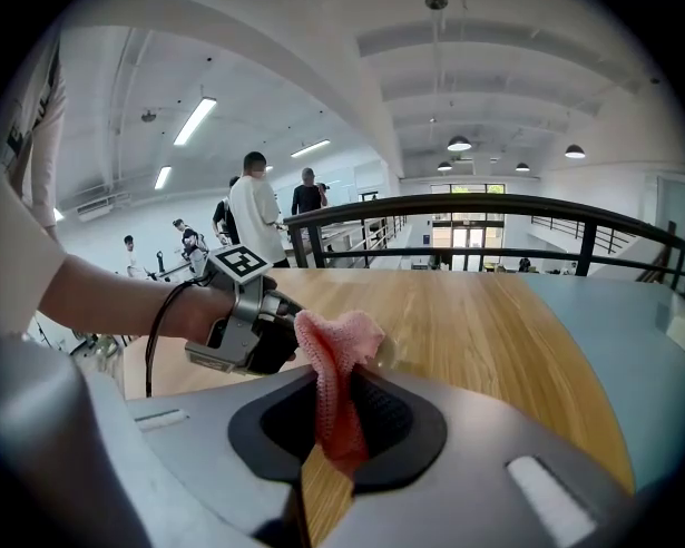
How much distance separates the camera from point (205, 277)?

Maybe 0.191 m.

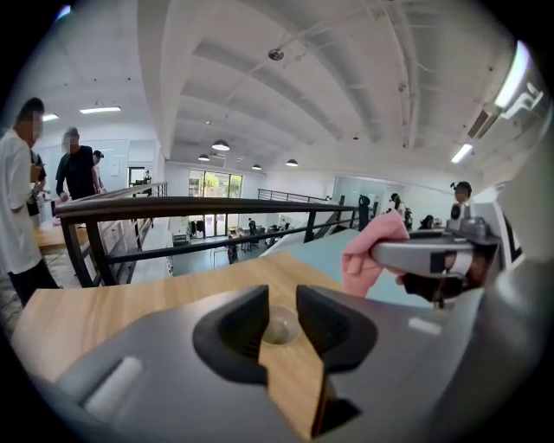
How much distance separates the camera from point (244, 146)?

Maybe 6.453 m.

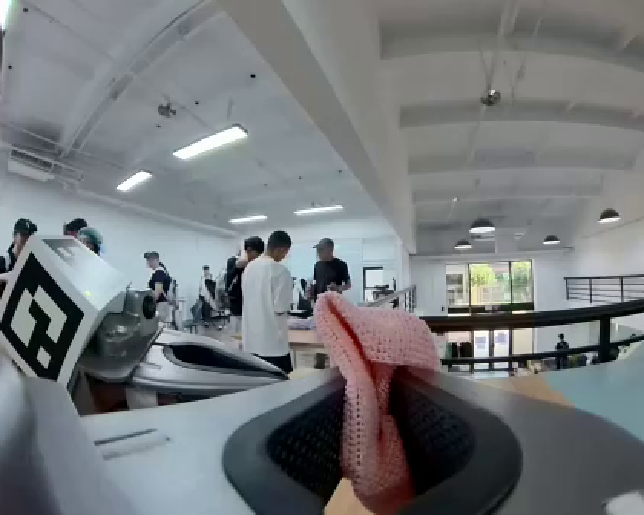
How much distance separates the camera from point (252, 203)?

Maybe 6.916 m.

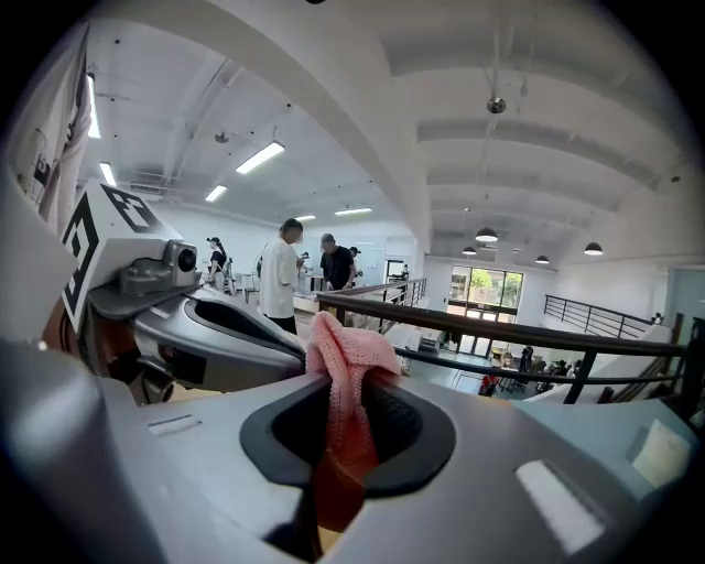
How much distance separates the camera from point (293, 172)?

Maybe 3.991 m.

